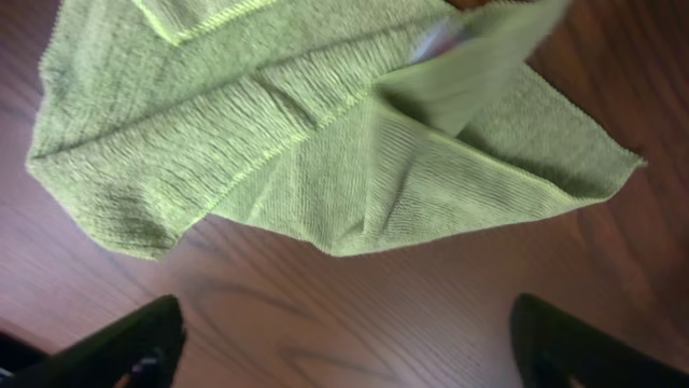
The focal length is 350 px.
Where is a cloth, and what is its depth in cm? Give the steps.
Position in the image: (256, 116)
Opposite edges: (34, 129), (602, 129)
Size in the image = 602 - 34 = 568 px
Actual size ≈ 32.0 cm
Distance = focal length × actual size / size in the image = 350 × 32.0 / 568 = 19.7 cm
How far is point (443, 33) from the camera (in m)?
0.17
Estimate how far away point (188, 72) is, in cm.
18.4
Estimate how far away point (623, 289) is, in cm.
24.9
